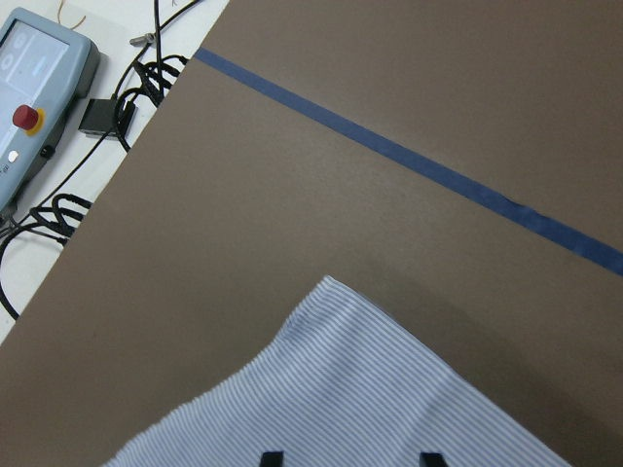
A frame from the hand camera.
What is the distance between the camera and the spot at (76, 302)?
1. 18.1 cm
2. 34.0 cm
2

Is it the spot at (440, 331) or the spot at (493, 21) that's closer to the camera?
1. the spot at (440, 331)
2. the spot at (493, 21)
1

Need depth of the spot at (524, 306) from the camera.
1. 105.4 cm
2. 36.5 cm
3. 62.0 cm
4. 21.5 cm
4

I'm trying to tell which is farther from the camera, the spot at (520, 288) or the spot at (220, 231).
1. the spot at (520, 288)
2. the spot at (220, 231)
2

